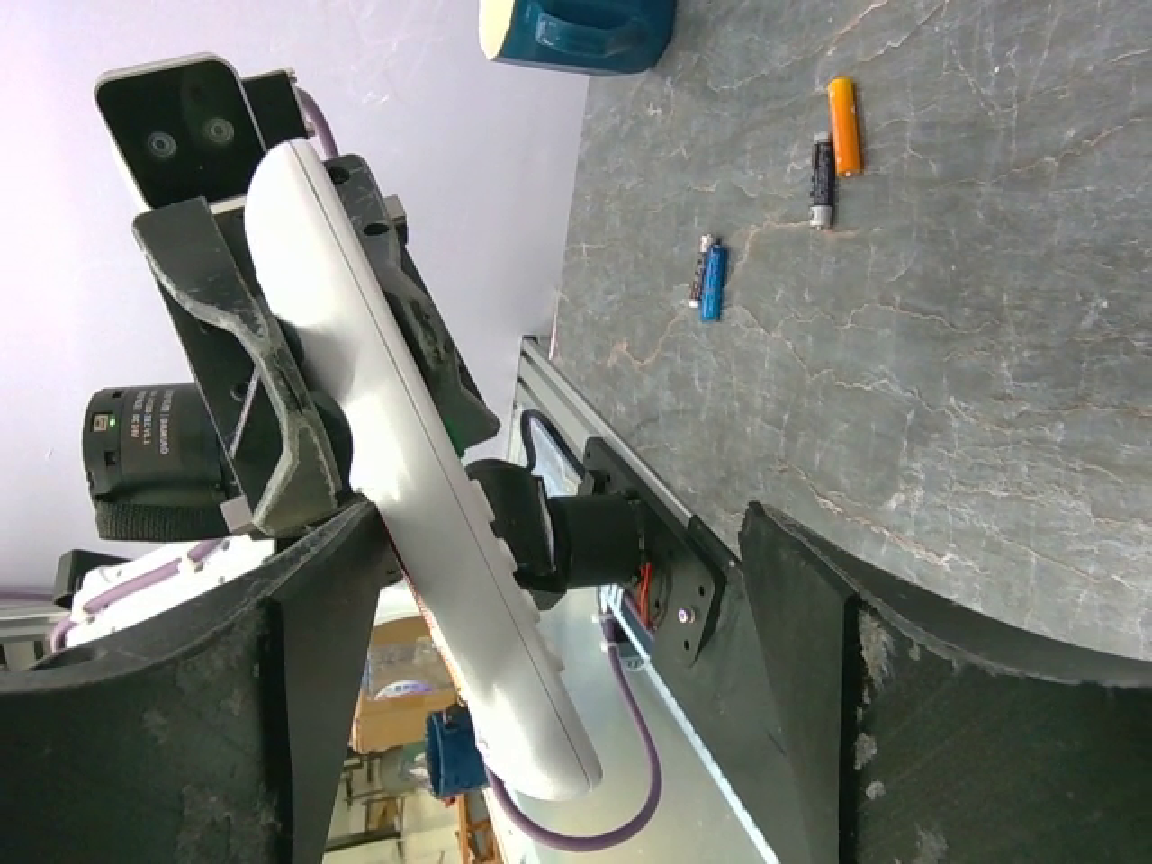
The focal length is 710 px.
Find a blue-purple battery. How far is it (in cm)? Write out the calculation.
Pixel: (717, 256)
Opposite edges: (710, 321), (718, 243)
Size in the image = sqrt((718 - 710)^2 + (321 - 243)^2) = 78 px
Real size ≈ 4.5 cm
Distance = focal length * real size / size in the image = 710 * 4.5 / 78 = 41.0 cm
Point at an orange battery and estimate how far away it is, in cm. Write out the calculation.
Pixel: (841, 94)
Opposite edges: (839, 77), (849, 176)
Size in the image = sqrt((849 - 839)^2 + (176 - 77)^2) = 100 px
Real size ≈ 4.5 cm
Distance = focal length * real size / size in the image = 710 * 4.5 / 100 = 31.9 cm
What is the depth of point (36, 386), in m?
0.60
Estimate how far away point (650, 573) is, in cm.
46.4
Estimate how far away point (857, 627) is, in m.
0.09
